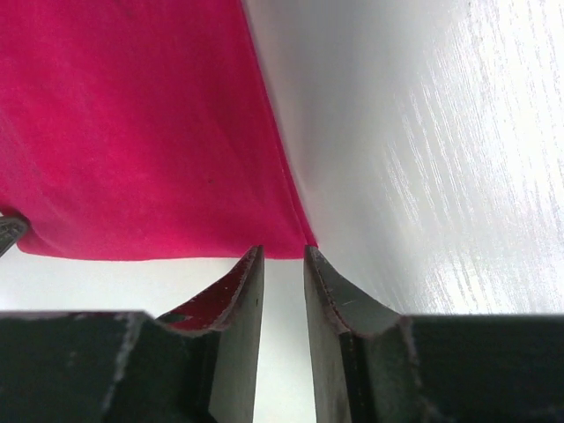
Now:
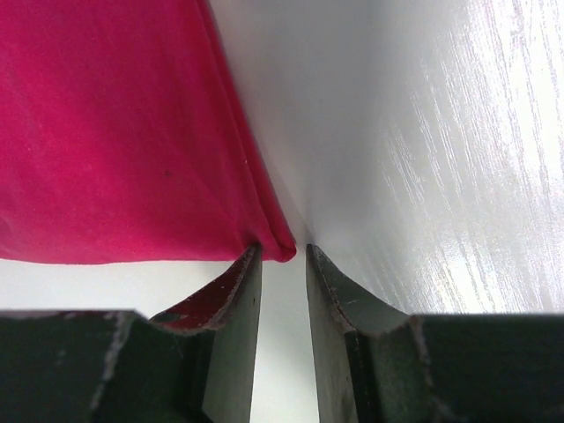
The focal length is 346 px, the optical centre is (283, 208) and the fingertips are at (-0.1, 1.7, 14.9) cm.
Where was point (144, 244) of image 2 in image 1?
[185, 242]
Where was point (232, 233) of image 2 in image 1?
[261, 232]
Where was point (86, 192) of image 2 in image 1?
[139, 197]
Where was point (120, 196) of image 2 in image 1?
[167, 201]
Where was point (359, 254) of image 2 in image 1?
[364, 256]
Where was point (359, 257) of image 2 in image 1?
[363, 260]
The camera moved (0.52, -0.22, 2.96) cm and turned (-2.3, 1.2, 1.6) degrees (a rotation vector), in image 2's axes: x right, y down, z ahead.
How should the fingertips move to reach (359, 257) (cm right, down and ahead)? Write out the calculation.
Same point in image 1: (363, 260)
Lens distortion: small, but the shift is too small to rely on once the turn is undone
Estimated depth ≈ 15.5 cm
Right of the camera = (x − centre x) × depth ÷ focal length = (359 − 283) × 15.5 ÷ 346 = 3.4 cm
Down from the camera = (y − centre y) × depth ÷ focal length = (257 − 208) × 15.5 ÷ 346 = 2.2 cm
Offset = (right, down, depth) − fingertips = (3.4, 2.2, 15.5) − (-0.1, 1.7, 14.9) = (3.5, 0.5, 0.6) cm
Would the fingertips close on that exact spot? maybe
